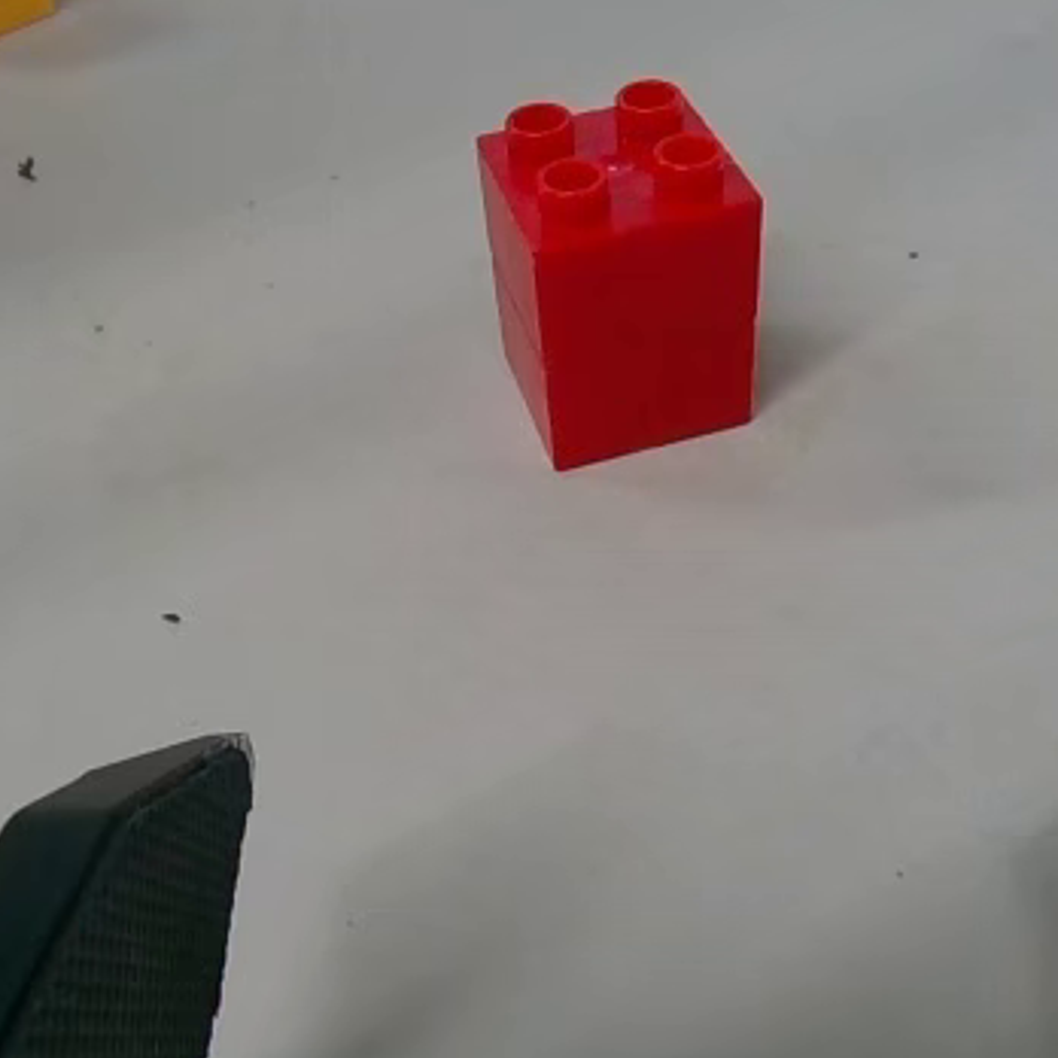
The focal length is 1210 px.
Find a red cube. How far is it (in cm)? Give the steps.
Position in the image: (618, 281)
Endpoints: (597, 107), (670, 443)
Span in pixels = √((670 - 597)² + (443 - 107)²) = 344 px
Actual span ≈ 4.7 cm
Distance = focal length · actual span / span in pixels = 1210 · 4.7 / 344 = 16.5 cm
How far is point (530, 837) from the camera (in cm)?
12.8
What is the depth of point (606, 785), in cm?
13.2
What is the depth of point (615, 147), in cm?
16.1
